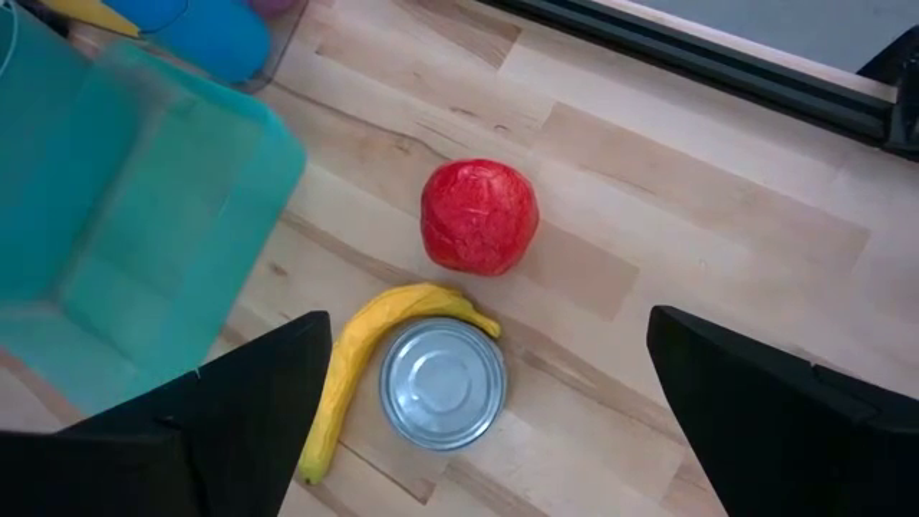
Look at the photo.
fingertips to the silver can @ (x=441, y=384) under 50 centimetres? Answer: yes
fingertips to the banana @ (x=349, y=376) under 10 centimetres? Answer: no
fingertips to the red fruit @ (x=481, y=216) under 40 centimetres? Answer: yes
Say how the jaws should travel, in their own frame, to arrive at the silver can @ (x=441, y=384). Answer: left by 2.0 centimetres / down by 13.1 centimetres / forward by 16.6 centimetres
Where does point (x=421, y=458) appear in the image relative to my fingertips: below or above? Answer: below
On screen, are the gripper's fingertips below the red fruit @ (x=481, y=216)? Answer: yes
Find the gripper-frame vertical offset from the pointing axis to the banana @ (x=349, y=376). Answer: down by 13.6 centimetres
